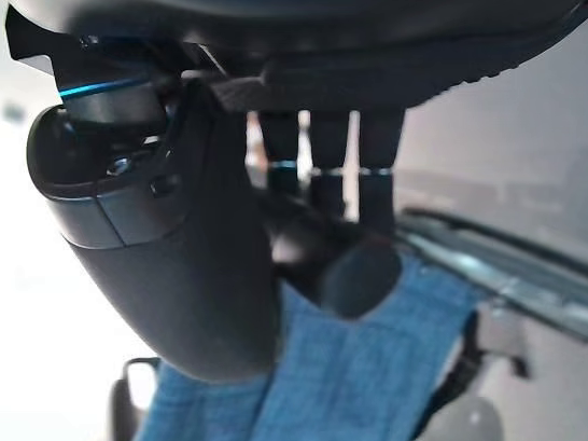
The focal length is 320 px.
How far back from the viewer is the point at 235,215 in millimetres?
72

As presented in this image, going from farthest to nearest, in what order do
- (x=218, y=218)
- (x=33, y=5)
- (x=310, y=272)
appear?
(x=310, y=272)
(x=218, y=218)
(x=33, y=5)

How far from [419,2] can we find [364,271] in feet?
0.250

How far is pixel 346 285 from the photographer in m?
0.104

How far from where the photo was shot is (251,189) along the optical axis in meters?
0.078

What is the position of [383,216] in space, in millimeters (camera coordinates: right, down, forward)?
(38, -2, 140)

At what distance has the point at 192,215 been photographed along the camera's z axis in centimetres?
6.1

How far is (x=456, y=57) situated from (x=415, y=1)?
0.058 ft

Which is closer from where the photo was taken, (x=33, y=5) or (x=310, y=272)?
(x=33, y=5)

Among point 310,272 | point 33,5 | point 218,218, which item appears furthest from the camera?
point 310,272

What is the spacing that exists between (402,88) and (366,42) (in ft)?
0.058

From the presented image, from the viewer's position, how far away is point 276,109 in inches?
3.35

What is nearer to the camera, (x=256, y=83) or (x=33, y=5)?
(x=33, y=5)

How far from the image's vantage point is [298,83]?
7.2 centimetres

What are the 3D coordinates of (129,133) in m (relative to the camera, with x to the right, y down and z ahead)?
(-0.030, -0.016, 0.059)

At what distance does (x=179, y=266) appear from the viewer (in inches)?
2.52

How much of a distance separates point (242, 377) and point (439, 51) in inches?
3.60

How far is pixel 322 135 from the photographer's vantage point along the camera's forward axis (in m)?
0.127

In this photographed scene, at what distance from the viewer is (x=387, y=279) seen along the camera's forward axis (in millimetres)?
115

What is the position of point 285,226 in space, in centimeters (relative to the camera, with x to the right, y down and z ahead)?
(-0.3, 0.2, 11.5)

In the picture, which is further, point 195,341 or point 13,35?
point 195,341

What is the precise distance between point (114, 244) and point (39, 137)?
1.00 inches

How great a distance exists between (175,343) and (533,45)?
9.7cm
